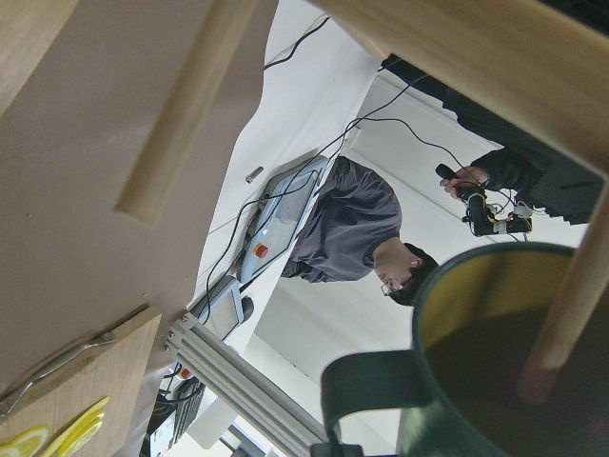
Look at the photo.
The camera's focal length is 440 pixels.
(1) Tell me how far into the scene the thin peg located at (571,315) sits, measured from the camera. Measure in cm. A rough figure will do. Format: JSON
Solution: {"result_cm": 12}
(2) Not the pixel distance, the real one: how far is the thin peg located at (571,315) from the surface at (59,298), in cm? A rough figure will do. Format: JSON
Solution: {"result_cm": 36}
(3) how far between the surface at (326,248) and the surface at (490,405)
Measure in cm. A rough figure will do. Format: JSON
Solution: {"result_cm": 150}
